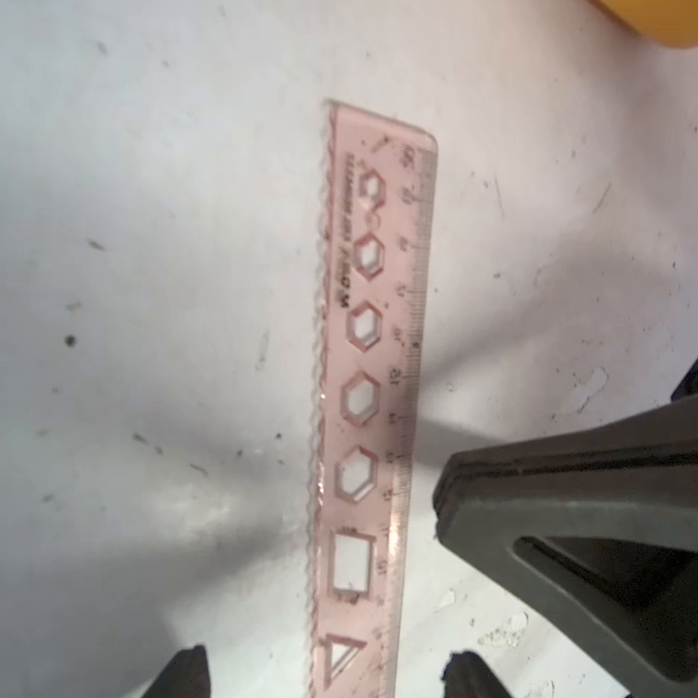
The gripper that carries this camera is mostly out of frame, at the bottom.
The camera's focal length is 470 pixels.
the pink stencil ruler at pixel (383, 156) depth estimate: 10.7 centimetres
Cam view up-or-down from the tool axis for the pink stencil ruler at pixel (383, 156): up
the pink stencil ruler at pixel (383, 156) left or right of hand: right
